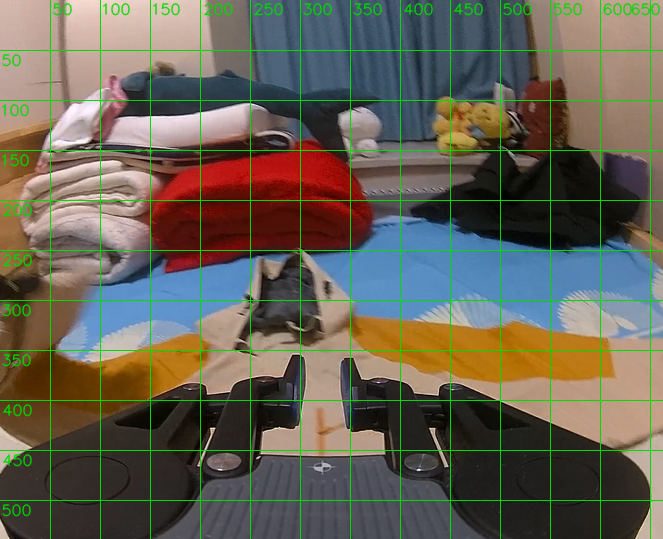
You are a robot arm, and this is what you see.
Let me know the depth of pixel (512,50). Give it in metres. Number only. 1.471
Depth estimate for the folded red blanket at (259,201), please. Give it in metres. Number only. 0.770
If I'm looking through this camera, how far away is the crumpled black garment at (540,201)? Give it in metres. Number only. 0.780
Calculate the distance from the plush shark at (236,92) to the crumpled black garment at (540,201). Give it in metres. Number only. 0.917
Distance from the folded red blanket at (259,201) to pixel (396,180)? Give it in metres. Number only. 0.687
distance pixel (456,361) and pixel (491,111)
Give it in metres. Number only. 1.199
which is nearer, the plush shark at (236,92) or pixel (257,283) pixel (257,283)
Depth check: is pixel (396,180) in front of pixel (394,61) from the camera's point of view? Yes
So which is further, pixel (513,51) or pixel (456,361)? pixel (513,51)
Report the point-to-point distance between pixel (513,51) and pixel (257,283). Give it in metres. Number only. 2.010
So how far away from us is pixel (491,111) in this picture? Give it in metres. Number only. 1.183
